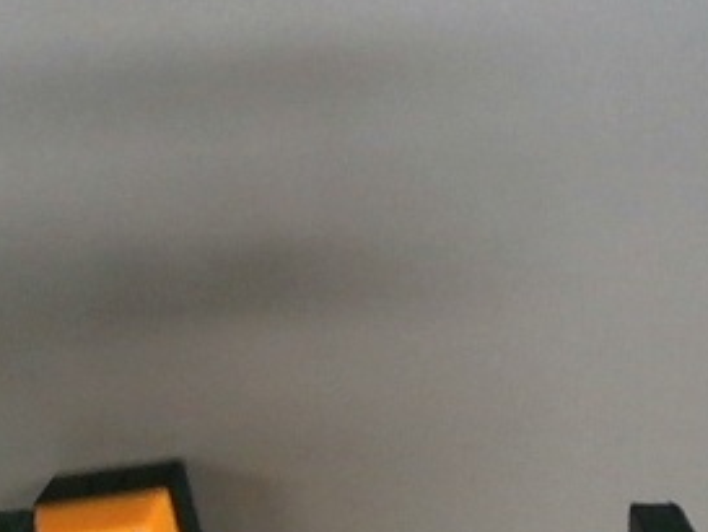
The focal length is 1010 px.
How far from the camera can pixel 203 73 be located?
0.453 m

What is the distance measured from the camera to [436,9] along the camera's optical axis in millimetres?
434

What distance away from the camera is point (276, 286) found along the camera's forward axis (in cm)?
48.2

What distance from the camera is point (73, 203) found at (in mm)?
478

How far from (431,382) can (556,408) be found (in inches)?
2.40

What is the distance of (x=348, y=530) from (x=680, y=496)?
165 millimetres

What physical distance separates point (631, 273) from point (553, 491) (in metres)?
0.117

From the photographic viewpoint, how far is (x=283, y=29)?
1.452 feet

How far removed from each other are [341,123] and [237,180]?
0.056m

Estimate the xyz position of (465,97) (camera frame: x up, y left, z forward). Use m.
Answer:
(0.076, -0.050, 0.445)

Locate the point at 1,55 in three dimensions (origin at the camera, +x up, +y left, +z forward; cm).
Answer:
(9.7, 16.1, 45.9)

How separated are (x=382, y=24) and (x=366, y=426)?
195 millimetres

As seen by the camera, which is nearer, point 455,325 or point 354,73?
point 354,73

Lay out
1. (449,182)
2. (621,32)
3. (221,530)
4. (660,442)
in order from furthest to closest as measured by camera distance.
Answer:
(221,530) > (660,442) > (449,182) > (621,32)

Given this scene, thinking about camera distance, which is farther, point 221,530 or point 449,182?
point 221,530

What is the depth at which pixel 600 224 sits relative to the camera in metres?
0.457

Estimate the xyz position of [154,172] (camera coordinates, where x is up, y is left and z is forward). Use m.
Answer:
(0.044, 0.093, 0.470)

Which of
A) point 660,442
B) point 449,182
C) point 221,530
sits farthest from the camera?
point 221,530

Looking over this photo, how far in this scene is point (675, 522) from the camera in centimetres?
14.2

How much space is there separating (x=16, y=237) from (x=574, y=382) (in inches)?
10.81

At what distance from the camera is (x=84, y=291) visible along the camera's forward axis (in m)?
0.492

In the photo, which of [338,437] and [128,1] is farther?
[338,437]

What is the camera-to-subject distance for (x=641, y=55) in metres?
0.431
